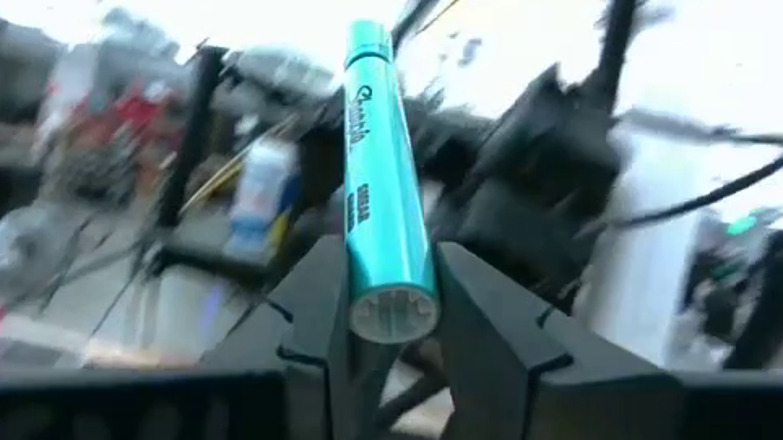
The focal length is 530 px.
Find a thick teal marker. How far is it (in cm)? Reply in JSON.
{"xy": [395, 307], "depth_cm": 9.4}
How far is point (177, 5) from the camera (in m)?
3.963
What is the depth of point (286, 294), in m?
0.080
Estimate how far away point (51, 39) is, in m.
3.919
